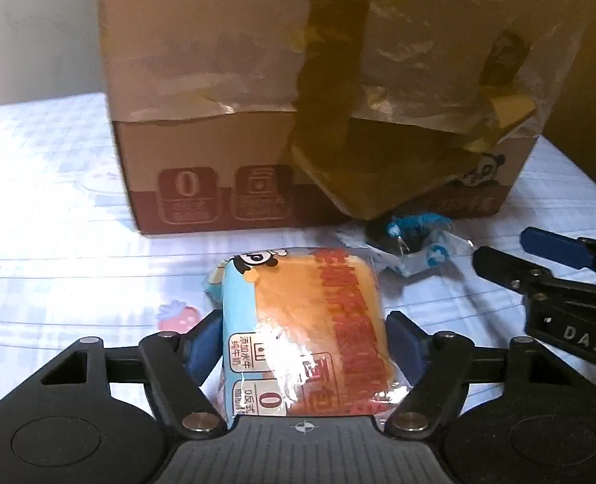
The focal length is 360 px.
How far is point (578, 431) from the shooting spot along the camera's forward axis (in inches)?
1.69

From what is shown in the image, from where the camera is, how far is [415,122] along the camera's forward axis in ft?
0.590

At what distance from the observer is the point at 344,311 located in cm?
12.1

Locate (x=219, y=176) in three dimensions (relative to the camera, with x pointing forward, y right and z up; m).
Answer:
(0.203, -0.047, 0.039)

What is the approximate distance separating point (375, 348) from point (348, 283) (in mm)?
27

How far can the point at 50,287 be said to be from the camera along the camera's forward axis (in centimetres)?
19.1

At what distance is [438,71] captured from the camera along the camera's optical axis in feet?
0.495

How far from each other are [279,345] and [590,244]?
0.186m

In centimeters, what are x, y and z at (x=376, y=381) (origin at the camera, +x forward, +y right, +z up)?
(10.7, 2.5, -4.6)

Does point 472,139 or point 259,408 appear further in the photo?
point 472,139

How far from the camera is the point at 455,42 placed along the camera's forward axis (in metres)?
0.138

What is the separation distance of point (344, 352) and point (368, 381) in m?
0.013

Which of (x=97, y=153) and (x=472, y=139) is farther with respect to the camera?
(x=97, y=153)

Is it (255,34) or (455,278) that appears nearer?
(255,34)

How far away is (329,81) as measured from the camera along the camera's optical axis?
0.528 feet

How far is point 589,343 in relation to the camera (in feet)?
0.329

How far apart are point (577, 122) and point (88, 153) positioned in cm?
77.9
